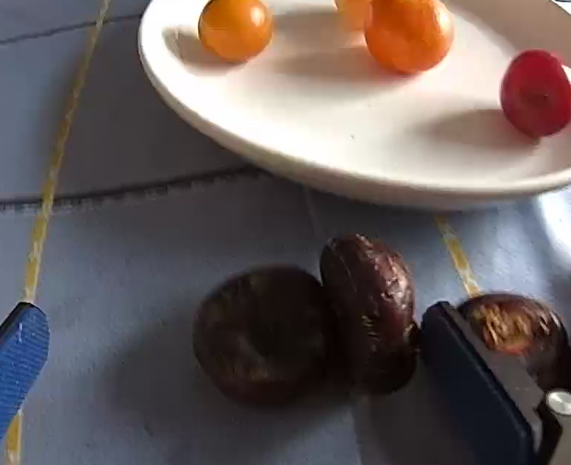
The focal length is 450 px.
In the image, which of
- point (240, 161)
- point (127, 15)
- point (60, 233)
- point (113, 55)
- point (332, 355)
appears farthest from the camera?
point (127, 15)

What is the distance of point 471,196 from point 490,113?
95 millimetres

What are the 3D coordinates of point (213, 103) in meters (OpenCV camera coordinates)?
(-0.031, -0.056, 0.189)

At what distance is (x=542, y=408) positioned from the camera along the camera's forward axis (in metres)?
0.071

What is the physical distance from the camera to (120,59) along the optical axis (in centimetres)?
23.7

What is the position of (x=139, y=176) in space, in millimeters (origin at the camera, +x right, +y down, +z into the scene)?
(-61, -23, 181)

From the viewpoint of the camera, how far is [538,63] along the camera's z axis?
0.163m

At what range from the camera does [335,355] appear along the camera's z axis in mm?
119

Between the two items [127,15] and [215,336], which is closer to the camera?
[215,336]

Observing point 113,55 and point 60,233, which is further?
point 113,55

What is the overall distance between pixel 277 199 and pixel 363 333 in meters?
0.080

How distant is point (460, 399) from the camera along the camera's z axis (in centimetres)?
9.0

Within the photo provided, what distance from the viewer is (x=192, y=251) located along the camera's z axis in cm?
16.0

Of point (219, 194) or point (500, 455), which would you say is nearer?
point (500, 455)

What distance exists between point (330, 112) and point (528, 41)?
0.154 metres

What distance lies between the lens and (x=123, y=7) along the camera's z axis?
0.282m

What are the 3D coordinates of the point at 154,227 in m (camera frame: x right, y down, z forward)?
(-0.049, -0.002, 0.165)

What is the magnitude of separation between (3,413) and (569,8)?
45.0 centimetres

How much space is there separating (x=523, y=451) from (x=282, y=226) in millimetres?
118

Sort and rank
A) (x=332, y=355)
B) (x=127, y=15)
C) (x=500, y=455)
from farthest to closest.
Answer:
1. (x=127, y=15)
2. (x=332, y=355)
3. (x=500, y=455)

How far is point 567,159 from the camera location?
0.540 ft

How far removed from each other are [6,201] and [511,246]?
8.30 inches

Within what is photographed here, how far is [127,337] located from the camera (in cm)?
13.9
